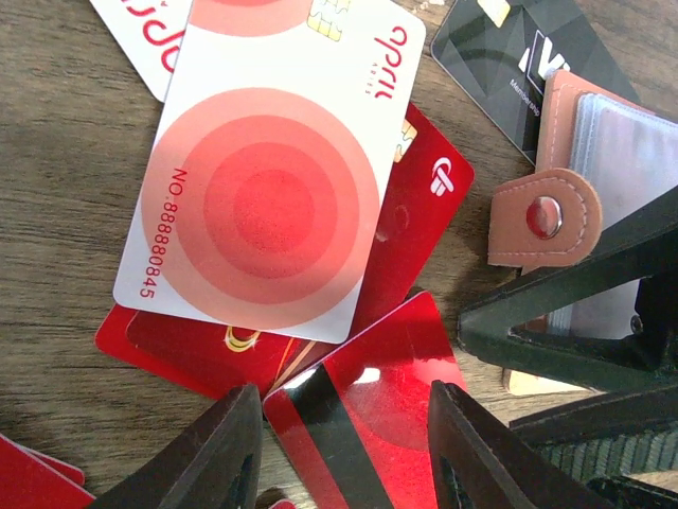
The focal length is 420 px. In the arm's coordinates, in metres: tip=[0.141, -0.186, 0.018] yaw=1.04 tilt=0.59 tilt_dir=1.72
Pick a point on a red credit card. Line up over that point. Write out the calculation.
Red credit card: pixel (350, 419)
Where the gripper would land: (326, 393)
Offset right in the picture ≈ 0.007 m
Offset up in the picture ≈ -0.008 m
Picture right, in the arm's axes = (cos(yaw), sin(yaw)) = (cos(1.04), sin(1.04)) = (0.506, 0.862)
Picture up, in the arm's axes = (-sin(yaw), cos(yaw)) = (-0.862, 0.506)
Move = offset right × picture right + offset up × picture up = 0.007 × (0.506, 0.862) + (-0.008) × (-0.862, 0.506) = (0.010, 0.002) m
Target = tip + move = (0.141, -0.186) + (0.010, 0.002) = (0.151, -0.184) m
Length of the move = √(0.010² + 0.002²) = 0.010 m
Already lined up (within 0.02 m)? 0.010 < 0.02, so yes
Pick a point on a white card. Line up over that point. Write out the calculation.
White card: pixel (269, 169)
Where the gripper would land: (326, 393)
Offset right in the picture ≈ -0.014 m
Offset up in the picture ≈ 0.055 m
Picture right, in the arm's axes = (cos(yaw), sin(yaw)) = (cos(1.04), sin(1.04)) = (0.506, 0.862)
Picture up, in the arm's axes = (-sin(yaw), cos(yaw)) = (-0.862, 0.506)
Move = offset right × picture right + offset up × picture up = -0.014 × (0.506, 0.862) + 0.055 × (-0.862, 0.506) = (-0.054, 0.016) m
Target = tip + move = (0.141, -0.186) + (-0.054, 0.016) = (0.087, -0.170) m
Length of the move = √((-0.054)² + 0.016²) = 0.056 m
Already lined up (within 0.02 m)? 0.056 ≥ 0.02, so no
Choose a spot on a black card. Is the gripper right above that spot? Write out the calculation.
Black card: pixel (500, 47)
Where the gripper would land: (326, 393)
Offset right in the picture ≈ 0.059 m
Offset up in the picture ≈ 0.095 m
Picture right, in the arm's axes = (cos(yaw), sin(yaw)) = (cos(1.04), sin(1.04)) = (0.506, 0.862)
Picture up, in the arm's axes = (-sin(yaw), cos(yaw)) = (-0.862, 0.506)
Move = offset right × picture right + offset up × picture up = 0.059 × (0.506, 0.862) + 0.095 × (-0.862, 0.506) = (-0.052, 0.099) m
Target = tip + move = (0.141, -0.186) + (-0.052, 0.099) = (0.089, -0.087) m
Length of the move = √((-0.052)² + 0.099²) = 0.112 m
Lined up (within 0.02 m)? 0.112 ≥ 0.02, so no
